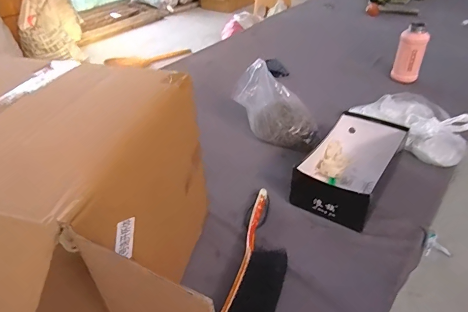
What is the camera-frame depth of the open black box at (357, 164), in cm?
88.4
